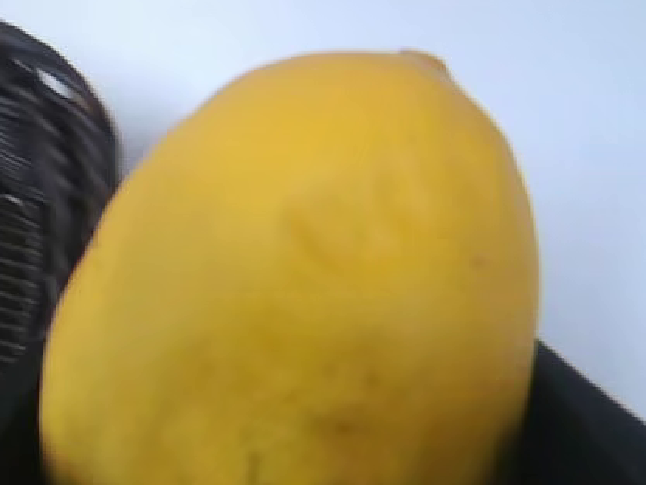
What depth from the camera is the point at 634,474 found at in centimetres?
8.0

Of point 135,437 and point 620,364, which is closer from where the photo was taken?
point 135,437

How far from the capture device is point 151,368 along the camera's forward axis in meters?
0.079

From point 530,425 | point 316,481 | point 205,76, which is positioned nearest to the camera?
point 316,481

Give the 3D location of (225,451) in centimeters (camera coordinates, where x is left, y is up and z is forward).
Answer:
(1.0, -2.1, 7.7)

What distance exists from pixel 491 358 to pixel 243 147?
3.7 centimetres

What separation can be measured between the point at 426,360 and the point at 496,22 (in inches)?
9.30

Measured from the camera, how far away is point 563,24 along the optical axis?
0.958ft

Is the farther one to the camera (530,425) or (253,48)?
(253,48)

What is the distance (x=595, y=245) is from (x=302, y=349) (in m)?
0.235

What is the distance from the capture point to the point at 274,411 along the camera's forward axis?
7.7cm

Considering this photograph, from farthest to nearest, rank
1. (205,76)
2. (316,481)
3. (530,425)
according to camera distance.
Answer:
(205,76), (530,425), (316,481)

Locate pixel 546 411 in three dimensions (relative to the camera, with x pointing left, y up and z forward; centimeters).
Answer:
(-2.8, -2.1, 9.6)

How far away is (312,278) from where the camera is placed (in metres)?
0.079

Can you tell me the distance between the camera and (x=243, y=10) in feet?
0.932

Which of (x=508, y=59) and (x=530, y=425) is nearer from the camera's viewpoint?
(x=530, y=425)

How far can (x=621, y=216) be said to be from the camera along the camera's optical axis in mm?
290

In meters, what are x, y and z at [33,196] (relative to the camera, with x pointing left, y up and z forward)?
(0.102, 0.016, 0.266)

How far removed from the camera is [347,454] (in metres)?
0.078

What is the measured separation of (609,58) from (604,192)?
0.168 feet

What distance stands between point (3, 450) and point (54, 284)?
18.8 cm

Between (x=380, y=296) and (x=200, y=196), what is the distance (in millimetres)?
22

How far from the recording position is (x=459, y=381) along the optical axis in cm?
8.4
